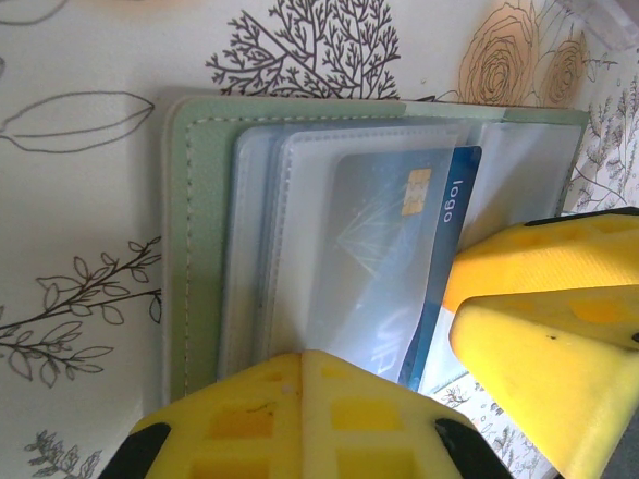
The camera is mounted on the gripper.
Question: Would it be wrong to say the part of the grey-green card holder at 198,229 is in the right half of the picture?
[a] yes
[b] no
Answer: a

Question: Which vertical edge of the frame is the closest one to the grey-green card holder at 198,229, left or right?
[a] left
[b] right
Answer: a

